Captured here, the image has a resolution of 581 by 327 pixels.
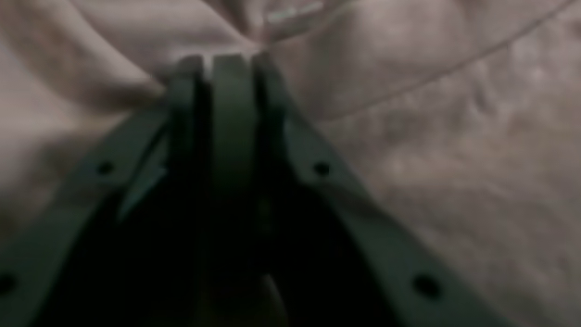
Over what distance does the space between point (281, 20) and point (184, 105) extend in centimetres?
5.3

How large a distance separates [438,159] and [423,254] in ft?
0.181

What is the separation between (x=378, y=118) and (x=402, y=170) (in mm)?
14

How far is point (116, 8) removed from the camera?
127 mm

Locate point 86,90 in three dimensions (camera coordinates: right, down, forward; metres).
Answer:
(-0.053, -0.019, 0.123)

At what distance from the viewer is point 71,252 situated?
0.065m

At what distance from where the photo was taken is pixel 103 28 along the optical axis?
126mm

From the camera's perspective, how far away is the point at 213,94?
4.00 inches

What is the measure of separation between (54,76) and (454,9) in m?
0.105

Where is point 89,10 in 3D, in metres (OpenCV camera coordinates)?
(-0.054, -0.041, 0.126)

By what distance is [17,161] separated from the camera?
4.47 inches

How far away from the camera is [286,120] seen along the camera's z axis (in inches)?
3.81

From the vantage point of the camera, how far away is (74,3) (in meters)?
0.126

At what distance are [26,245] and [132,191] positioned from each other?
19mm

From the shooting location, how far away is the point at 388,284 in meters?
0.065

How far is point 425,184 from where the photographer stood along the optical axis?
12.1cm

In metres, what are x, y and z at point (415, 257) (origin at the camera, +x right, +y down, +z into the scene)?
(0.016, 0.012, 0.071)

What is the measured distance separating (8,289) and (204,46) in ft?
0.279
